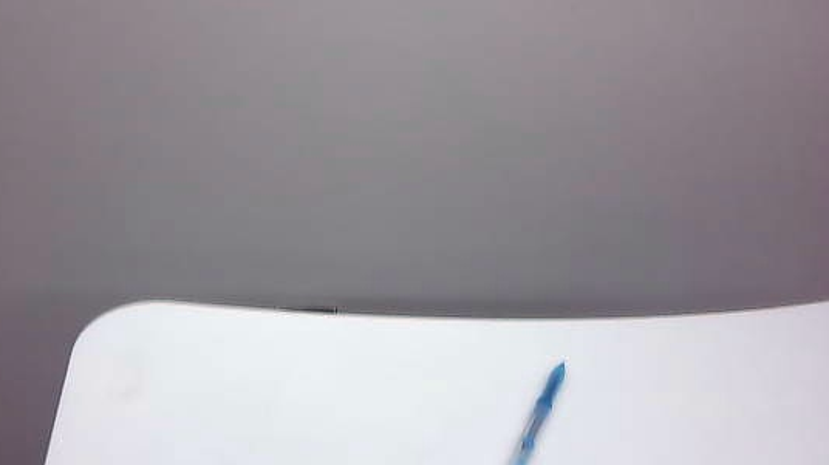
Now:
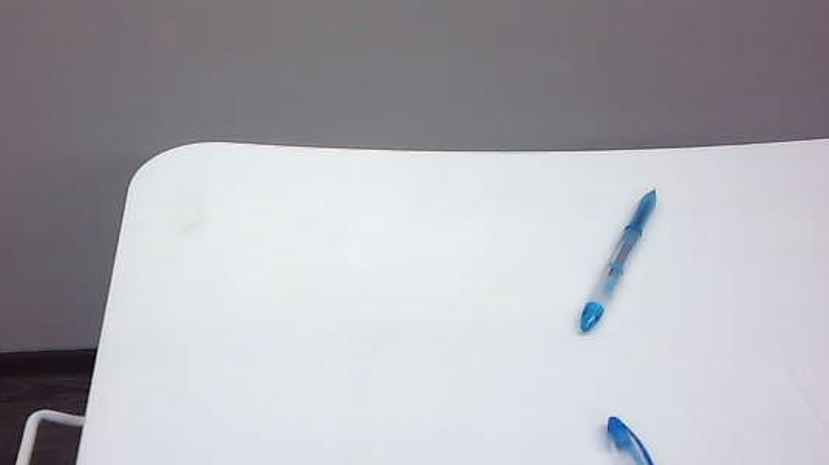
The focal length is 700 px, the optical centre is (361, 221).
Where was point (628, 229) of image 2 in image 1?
[540, 402]
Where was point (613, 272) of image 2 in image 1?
[525, 447]
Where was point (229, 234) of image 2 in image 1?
[165, 402]
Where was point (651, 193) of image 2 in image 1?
[561, 366]
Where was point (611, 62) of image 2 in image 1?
[532, 219]
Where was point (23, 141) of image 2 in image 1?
out of view
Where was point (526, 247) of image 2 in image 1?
[447, 419]
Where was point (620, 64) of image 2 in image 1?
[541, 221]
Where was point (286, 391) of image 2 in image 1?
out of view
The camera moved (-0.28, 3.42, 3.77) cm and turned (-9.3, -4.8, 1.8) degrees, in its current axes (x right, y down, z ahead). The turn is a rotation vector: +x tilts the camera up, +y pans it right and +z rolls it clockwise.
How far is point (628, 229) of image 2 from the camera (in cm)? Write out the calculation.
Same point in image 1: (540, 402)
Lens distortion: small
Corrected for the turn = (540, 402) rotated by (9.3, 4.8, -1.8) degrees = (602, 281)
Disparity in y = 281 - 229 = 52 px
Pixels from centre = 281 - 221 = 60 px
Depth = (focal length * move down - pixels from centre * move ahead) / disparity = (700 * 3.42 - 60 * 3.77) / 52 = (2394 - 226.2) / 52 = 2167.8 / 52 = 41.7 cm
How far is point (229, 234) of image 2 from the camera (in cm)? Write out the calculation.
Same point in image 1: (165, 402)
Lens distortion: small
Corrected for the turn = (165, 402) rotated by (9.3, 4.8, -1.8) degrees = (235, 287)
Disparity in y = 287 - 234 = 53 px
Pixels from centre = 287 - 221 = 66 px
Depth = (focal length * move down - pixels from centre * move ahead) / disparity = (700 * 3.42 - 66 * 3.77) / 53 = (2394 - 248.82) / 53 = 2145.18 / 53 = 40.5 cm
